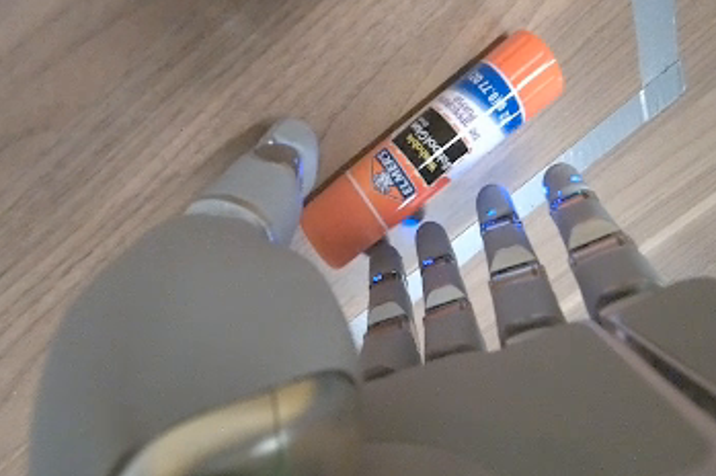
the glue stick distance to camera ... 16 cm
